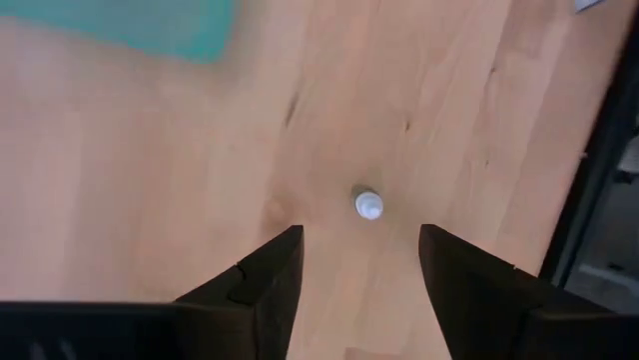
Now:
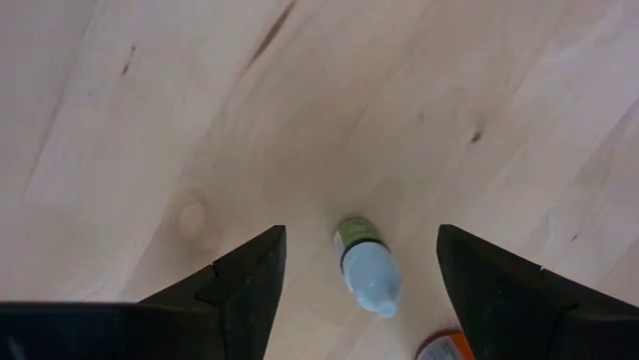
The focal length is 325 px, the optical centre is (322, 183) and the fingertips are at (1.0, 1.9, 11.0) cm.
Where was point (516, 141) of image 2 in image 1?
[430, 121]
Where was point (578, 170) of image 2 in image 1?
[472, 126]
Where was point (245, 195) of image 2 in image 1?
[300, 190]
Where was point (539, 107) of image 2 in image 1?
[437, 98]
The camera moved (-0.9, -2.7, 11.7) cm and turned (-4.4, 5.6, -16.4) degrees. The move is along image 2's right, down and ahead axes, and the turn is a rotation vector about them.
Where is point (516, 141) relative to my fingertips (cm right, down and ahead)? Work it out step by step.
Match in image 1: (430, 121)
Lens distortion: small
Without the rotation = (430, 121) rotated by (4.4, -5.6, 16.4) degrees = (414, 126)
Shift in x = 414 - 516 = -102 px
Pixels from centre = 414 - 322 = 92 px
Depth = (focal length · move right - pixels from centre · move ahead) / shift = (325 · (-0.9) - 92 · 11.7) / (-102) = (-292.5 - 1076.4) / (-102) = -1368.9 / (-102) = 13.4 cm
Right of the camera = (x - centre x) · depth / focal length = (516 - 322) · 13.4 / 325 = 8.0 cm
Down from the camera = (y - centre y) · depth / focal length = (141 - 183) · 13.4 / 325 = -1.7 cm
From the fingertips = (right, down, depth) - fingertips = (8.0, -1.7, 13.4) - (1.0, 1.9, 11.0) = (7.0, -3.6, 2.4) cm
Is that point where the fingertips would close? no
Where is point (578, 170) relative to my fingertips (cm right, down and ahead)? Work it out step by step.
Match in image 1: (472, 126)
Lens distortion: small
Without the rotation = (472, 126) rotated by (4.4, -5.6, 16.4) degrees = (450, 142)
Shift in x = 450 - 578 = -128 px
Pixels from centre = 450 - 322 = 128 px
Depth = (focal length · move right - pixels from centre · move ahead) / shift = (325 · (-0.9) - 128 · 11.7) / (-128) = (-292.5 - 1497.6) / (-128) = -1790.1 / (-128) = 14.0 cm
Right of the camera ≈ 11.2 cm
Down from the camera ≈ -0.6 cm
From the fingertips = (right, down, depth) - fingertips = (11.2, -0.6, 14.0) - (1.0, 1.9, 11.0) = (10.2, -2.5, 3.0) cm
Is that point where the fingertips would close? no
